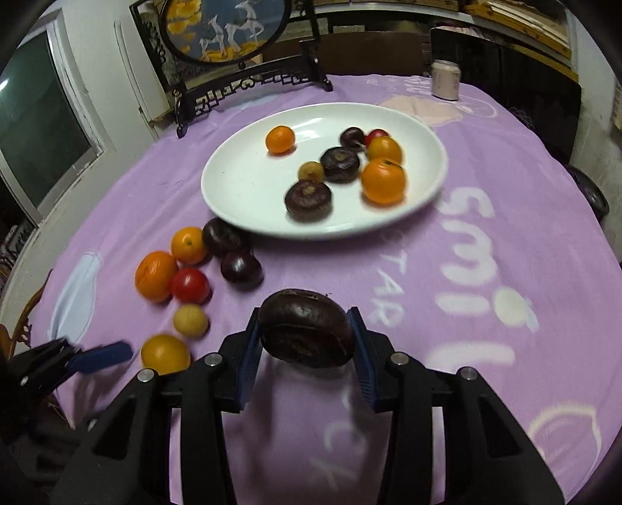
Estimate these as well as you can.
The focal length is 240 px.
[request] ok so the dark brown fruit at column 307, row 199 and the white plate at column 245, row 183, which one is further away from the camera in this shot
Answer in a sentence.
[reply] Ranking the dark brown fruit at column 307, row 199 and the white plate at column 245, row 183 by depth, the farther comes out as the white plate.
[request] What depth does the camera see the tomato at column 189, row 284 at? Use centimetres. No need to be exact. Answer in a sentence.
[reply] The depth of the tomato at column 189, row 284 is 16 centimetres.
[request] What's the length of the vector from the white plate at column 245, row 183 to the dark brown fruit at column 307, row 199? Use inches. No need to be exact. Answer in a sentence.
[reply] The vector from the white plate at column 245, row 183 to the dark brown fruit at column 307, row 199 has a length of 4 inches.
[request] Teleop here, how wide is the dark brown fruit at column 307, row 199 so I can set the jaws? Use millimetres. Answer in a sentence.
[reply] Side to side, the width of the dark brown fruit at column 307, row 199 is about 38 millimetres.
